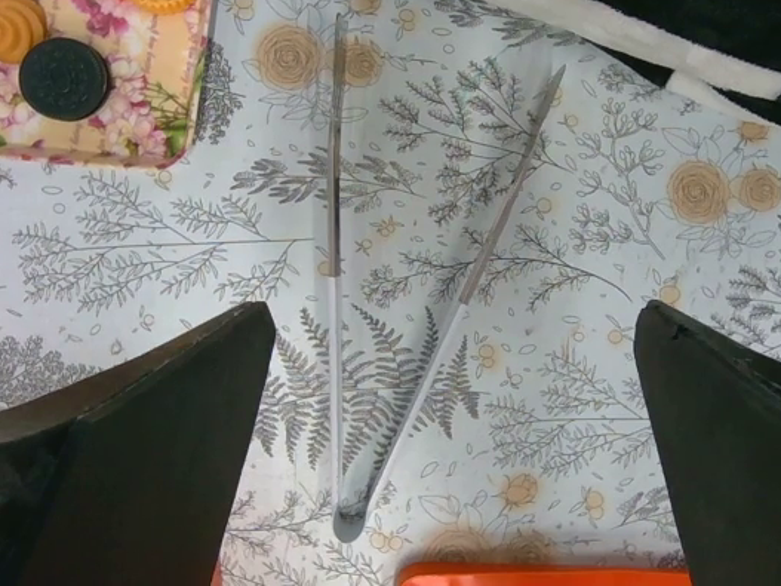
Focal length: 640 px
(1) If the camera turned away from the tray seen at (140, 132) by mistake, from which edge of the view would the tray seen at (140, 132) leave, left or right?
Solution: Left
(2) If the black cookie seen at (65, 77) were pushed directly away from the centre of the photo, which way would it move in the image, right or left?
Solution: Left
